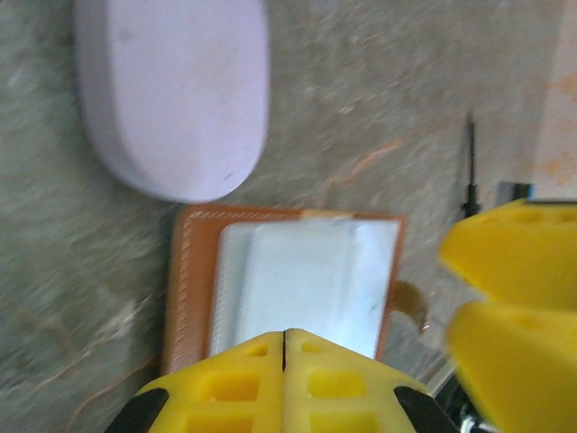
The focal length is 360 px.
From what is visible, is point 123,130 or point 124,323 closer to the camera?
point 123,130

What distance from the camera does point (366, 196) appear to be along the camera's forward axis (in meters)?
0.189

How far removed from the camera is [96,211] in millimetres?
89

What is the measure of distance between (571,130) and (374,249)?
63.1 cm

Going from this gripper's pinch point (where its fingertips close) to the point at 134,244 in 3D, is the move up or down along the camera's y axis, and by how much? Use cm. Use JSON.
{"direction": "up", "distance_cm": 2.7}

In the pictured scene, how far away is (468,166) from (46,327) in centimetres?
32.8

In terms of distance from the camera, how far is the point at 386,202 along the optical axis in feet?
0.678

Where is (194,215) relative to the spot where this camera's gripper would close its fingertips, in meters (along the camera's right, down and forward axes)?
(-0.027, -0.035, 0.007)

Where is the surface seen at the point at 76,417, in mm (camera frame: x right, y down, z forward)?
(-55, 53, 93)

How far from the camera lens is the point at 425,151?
0.238 metres

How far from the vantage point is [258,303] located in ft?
0.407

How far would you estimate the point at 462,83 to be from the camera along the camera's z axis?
10.67 inches

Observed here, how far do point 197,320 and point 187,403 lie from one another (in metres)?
0.050

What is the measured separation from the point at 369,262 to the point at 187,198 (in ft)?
0.410

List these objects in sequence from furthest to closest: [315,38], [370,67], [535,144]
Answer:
[535,144] → [370,67] → [315,38]

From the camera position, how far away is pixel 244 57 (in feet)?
0.272

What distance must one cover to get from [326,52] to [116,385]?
5.53 inches

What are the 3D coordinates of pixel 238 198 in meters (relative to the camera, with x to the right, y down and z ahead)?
(-0.016, -0.006, 0.123)

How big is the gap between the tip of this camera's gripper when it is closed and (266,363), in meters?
0.022

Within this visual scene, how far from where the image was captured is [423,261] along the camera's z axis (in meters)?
0.269

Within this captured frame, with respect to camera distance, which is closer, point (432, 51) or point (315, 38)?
point (315, 38)

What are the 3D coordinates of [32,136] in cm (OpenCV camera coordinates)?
(-5.5, -1.8, 7.6)

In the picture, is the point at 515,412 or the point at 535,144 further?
the point at 535,144

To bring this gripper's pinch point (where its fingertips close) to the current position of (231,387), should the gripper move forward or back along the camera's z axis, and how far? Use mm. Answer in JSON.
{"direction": "back", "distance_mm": 21}

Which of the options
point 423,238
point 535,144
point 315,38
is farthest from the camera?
point 535,144

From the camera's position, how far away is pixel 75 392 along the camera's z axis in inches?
3.63

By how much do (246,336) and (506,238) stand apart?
0.097m
